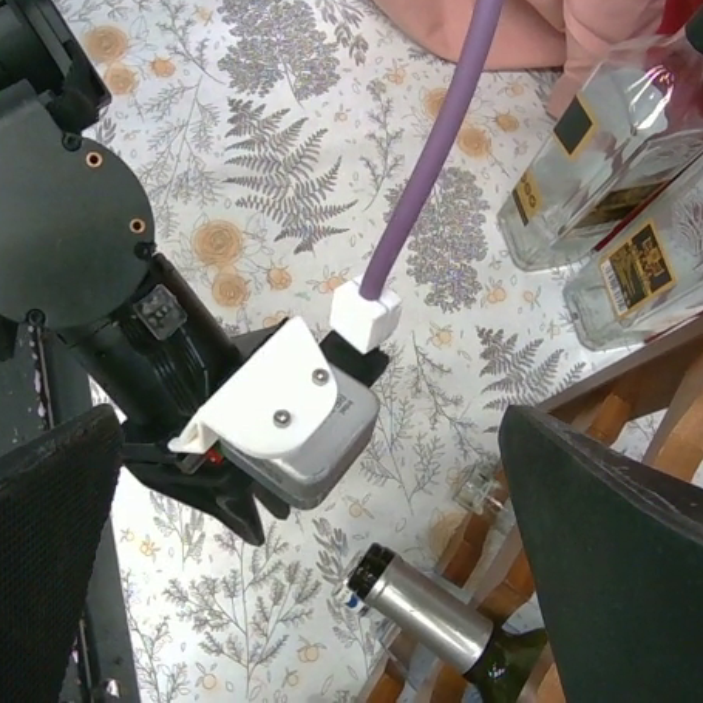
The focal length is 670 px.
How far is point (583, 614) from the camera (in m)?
0.11
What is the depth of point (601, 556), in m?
0.10
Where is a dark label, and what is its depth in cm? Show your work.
Position in the image: (635, 266)
Edge pixels: (619, 246), (653, 296)
Apparent span = √((653 - 619)² + (296 - 246)²) = 60 px
True span ≈ 4.1 cm
Distance = focal length × true span / apparent span = 670 × 4.1 / 60 = 45.8 cm
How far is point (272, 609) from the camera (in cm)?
45.3
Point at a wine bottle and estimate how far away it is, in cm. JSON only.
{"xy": [495, 655], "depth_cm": 30.7}
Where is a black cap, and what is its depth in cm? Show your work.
Position in the image: (371, 564)
Edge pixels: (354, 592), (382, 548)
Apparent span = √((382 - 354)² + (592 - 548)²) = 52 px
True span ≈ 2.5 cm
Distance = focal length × true span / apparent span = 670 × 2.5 / 52 = 32.2 cm
